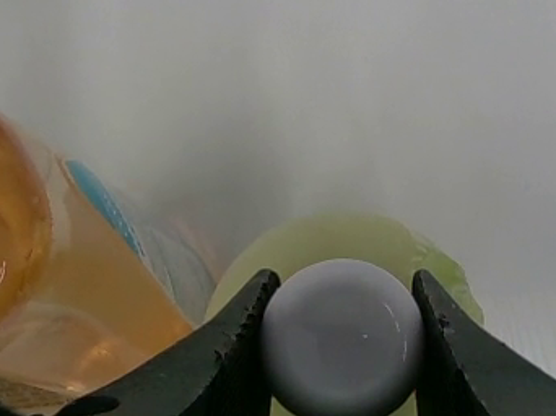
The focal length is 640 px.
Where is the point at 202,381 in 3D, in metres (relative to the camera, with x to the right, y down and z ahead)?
(-0.010, 0.023, 0.088)

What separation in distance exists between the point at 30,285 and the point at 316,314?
0.208 feet

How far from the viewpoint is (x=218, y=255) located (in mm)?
296

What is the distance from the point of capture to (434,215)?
11.25 inches

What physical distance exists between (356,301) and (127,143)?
22.5cm

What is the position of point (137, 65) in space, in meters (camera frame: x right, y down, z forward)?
(-0.069, -0.071, 0.328)

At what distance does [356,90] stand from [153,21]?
0.11m

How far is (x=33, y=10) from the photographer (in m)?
0.35

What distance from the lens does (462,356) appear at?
0.311 ft

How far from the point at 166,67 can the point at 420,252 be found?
0.20m

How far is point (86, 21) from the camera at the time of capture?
0.34m

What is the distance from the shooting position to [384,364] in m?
0.11

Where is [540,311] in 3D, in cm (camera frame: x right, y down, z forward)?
(11.5, 4.6, 26.8)

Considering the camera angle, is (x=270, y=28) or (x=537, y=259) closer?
(x=537, y=259)

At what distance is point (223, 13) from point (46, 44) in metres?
0.09

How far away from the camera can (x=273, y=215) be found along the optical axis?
0.30 metres

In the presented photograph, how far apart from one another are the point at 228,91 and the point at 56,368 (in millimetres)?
183

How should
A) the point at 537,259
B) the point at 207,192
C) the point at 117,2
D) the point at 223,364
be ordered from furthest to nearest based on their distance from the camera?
the point at 117,2 > the point at 207,192 > the point at 537,259 > the point at 223,364

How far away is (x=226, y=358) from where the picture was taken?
0.320ft

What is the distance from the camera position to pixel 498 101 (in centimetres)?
29.5

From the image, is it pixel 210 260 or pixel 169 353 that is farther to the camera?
pixel 210 260

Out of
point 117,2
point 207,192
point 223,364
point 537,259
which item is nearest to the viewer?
point 223,364

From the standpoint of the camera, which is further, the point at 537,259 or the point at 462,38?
the point at 462,38
